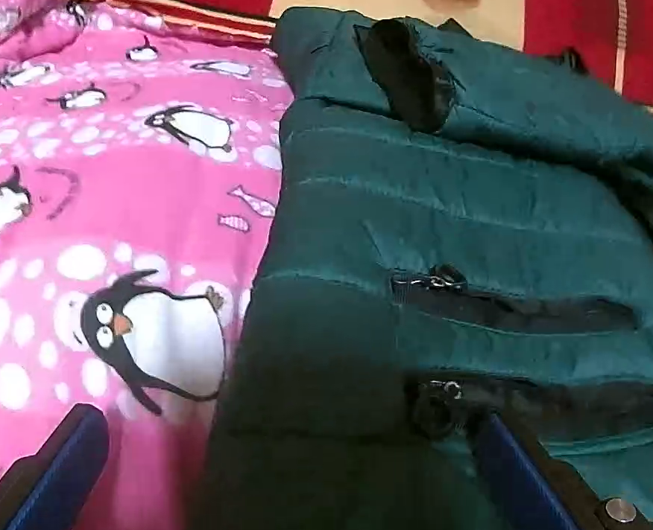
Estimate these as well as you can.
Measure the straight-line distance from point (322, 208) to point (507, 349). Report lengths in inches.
3.2 in
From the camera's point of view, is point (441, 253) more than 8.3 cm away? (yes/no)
Yes
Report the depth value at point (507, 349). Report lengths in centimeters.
14.0 cm
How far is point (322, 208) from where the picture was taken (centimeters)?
16.5 cm
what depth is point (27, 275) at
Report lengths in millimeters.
141 mm
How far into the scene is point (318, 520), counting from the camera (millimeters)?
87 mm
